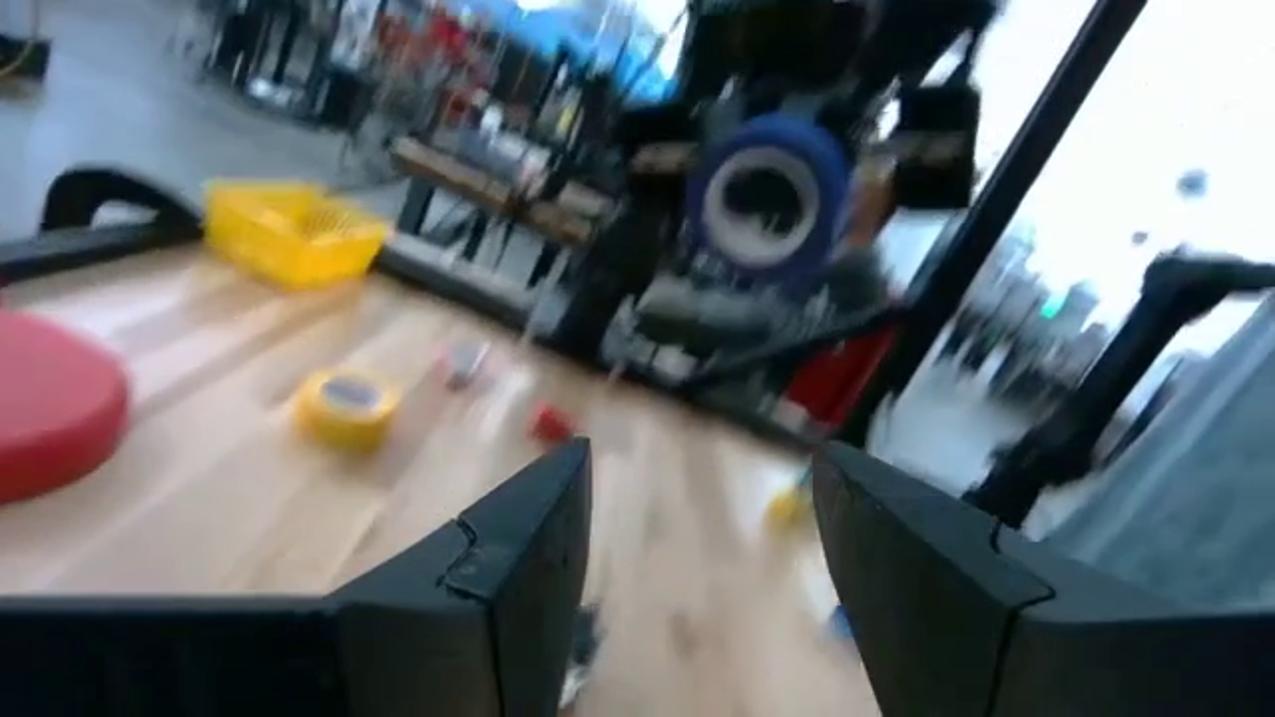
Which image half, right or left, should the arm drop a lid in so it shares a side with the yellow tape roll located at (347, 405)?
left
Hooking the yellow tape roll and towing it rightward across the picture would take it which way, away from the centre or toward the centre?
toward the centre
